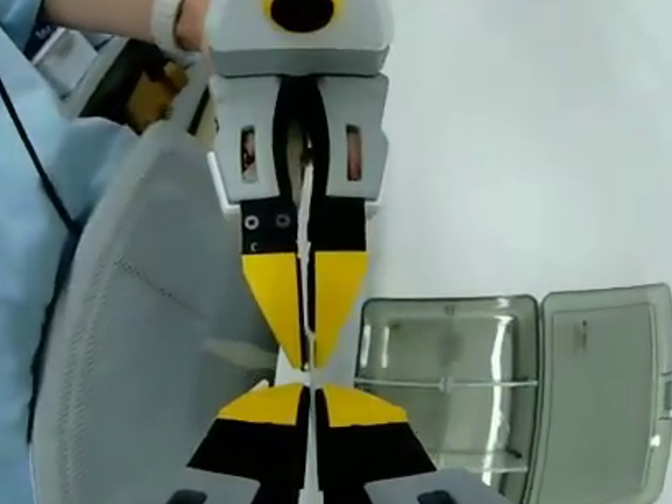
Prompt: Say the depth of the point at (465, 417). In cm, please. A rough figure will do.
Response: 21 centimetres.

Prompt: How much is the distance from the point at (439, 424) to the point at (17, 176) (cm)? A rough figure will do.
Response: 33 centimetres.

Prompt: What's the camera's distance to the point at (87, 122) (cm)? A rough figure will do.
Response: 21 centimetres.

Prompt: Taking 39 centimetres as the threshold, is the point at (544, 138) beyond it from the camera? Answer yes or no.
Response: No.

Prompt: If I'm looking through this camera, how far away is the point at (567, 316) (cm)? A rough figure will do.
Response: 19 centimetres.

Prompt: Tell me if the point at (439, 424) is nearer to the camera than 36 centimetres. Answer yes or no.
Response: Yes.

